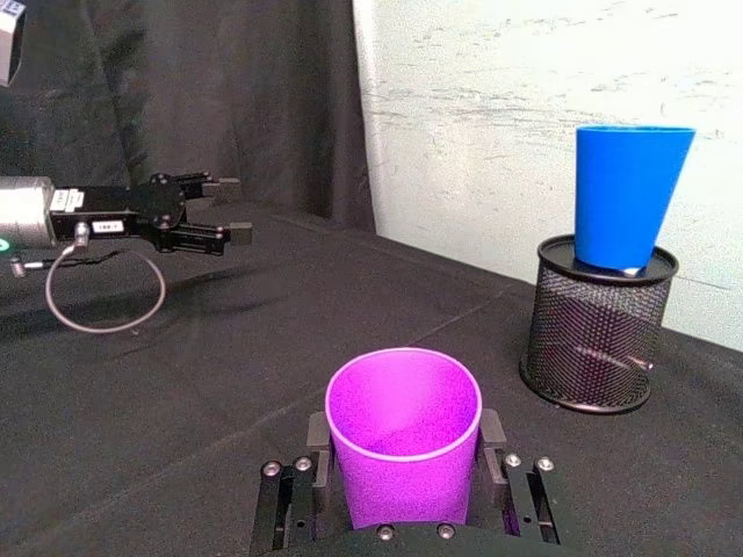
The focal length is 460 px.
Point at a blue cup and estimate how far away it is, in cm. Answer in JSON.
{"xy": [630, 165], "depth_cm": 24.8}
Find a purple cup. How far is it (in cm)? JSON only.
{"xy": [403, 406], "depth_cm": 17.5}
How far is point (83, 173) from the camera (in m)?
0.730
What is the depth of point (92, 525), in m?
0.229
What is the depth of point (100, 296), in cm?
48.8
